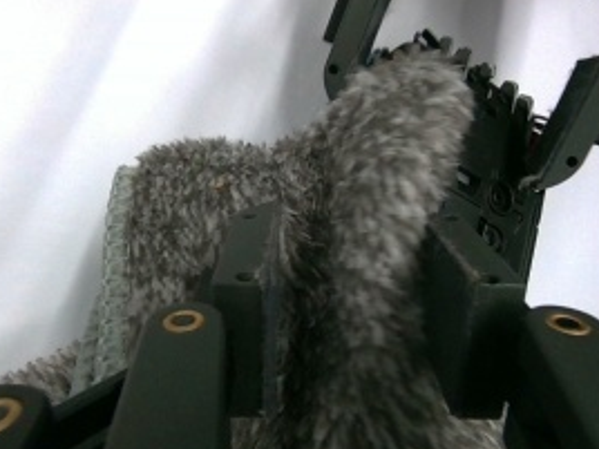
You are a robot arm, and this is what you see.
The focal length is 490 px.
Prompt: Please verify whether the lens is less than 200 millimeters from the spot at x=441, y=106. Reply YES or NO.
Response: YES

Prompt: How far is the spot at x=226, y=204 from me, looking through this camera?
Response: 109 millimeters

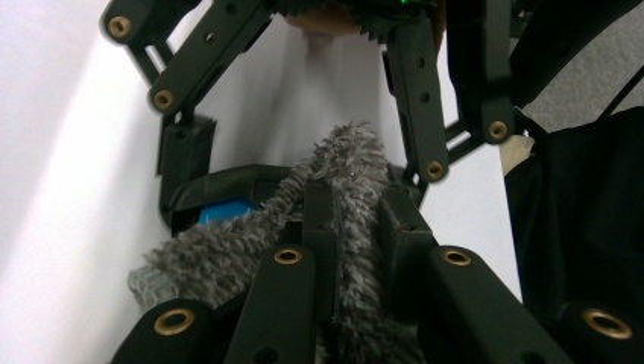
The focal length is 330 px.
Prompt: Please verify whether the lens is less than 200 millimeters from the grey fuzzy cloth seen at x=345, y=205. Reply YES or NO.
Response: YES

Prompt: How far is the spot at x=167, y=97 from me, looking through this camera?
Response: 101 millimeters

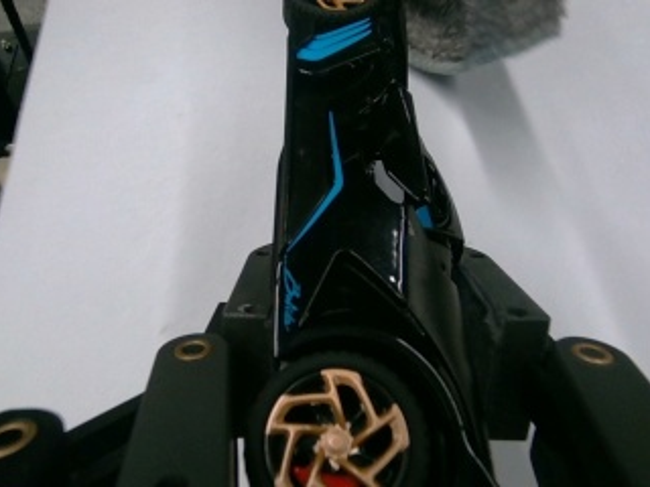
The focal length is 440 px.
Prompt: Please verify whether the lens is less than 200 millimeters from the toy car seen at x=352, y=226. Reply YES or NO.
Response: YES

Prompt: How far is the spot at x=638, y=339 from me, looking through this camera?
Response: 136 millimeters

